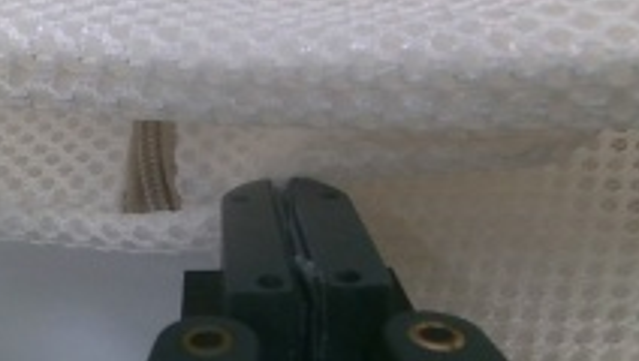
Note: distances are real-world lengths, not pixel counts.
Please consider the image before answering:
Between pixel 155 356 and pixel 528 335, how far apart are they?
0.071 meters

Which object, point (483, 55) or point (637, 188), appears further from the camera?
point (637, 188)

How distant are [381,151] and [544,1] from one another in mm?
41

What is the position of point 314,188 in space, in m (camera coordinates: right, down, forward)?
(-0.001, 0.001, 0.110)

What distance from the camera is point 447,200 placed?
0.449 ft

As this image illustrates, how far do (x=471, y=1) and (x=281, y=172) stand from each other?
48 mm

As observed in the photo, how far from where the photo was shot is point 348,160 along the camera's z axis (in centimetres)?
12.6

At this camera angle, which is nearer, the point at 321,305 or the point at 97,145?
the point at 321,305

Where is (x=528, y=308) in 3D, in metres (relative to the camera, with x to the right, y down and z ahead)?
(0.035, 0.022, 0.118)

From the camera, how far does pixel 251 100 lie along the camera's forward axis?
0.285 feet

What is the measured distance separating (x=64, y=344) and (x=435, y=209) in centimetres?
8.8

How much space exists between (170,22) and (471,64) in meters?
0.040

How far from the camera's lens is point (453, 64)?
86 millimetres

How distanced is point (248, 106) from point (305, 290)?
0.083 ft

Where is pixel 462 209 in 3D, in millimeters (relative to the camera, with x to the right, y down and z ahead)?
(28, 6, 135)

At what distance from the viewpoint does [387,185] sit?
13.9cm

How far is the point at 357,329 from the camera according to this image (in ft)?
0.255

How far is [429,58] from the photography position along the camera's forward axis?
0.086 metres

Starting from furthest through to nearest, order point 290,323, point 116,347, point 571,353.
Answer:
1. point 116,347
2. point 571,353
3. point 290,323

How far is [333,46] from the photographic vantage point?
8.6 centimetres

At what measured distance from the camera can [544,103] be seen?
3.46 inches

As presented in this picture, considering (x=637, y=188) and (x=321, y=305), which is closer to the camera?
(x=321, y=305)

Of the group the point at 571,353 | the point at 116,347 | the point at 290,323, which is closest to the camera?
the point at 290,323
